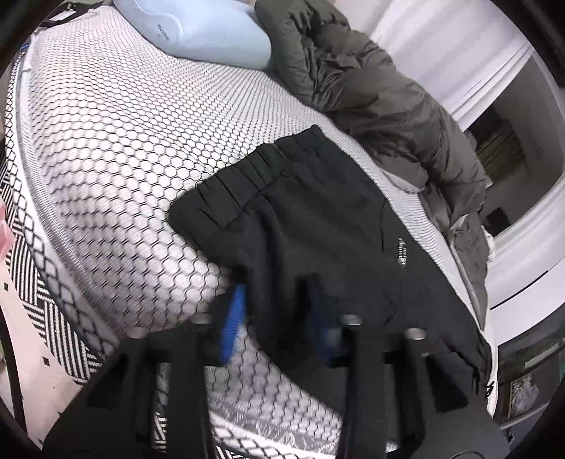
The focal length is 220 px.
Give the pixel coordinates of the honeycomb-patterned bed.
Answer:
(117, 148)

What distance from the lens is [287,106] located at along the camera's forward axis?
1.435 feet

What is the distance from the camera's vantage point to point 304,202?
221mm

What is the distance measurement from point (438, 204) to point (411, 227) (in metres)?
0.378

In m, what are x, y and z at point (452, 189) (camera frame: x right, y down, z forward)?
(0.776, -0.143, 0.727)

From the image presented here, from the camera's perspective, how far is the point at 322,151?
1.130 ft

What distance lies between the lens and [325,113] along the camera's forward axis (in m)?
0.585

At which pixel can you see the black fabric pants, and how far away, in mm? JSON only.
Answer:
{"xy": [317, 226], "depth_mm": 210}

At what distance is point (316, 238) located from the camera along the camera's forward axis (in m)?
0.200

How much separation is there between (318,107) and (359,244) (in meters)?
0.463

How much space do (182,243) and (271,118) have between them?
0.945 feet

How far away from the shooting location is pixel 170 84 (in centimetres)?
22.3

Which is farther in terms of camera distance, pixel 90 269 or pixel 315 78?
pixel 315 78

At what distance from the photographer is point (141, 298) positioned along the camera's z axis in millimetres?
100

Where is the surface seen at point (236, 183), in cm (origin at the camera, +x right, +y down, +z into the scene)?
(-3.2, -3.1, 17.1)

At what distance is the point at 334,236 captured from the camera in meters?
0.220

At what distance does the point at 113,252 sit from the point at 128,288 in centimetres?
2.2

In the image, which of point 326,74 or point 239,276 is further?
point 326,74

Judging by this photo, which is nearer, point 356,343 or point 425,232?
point 356,343
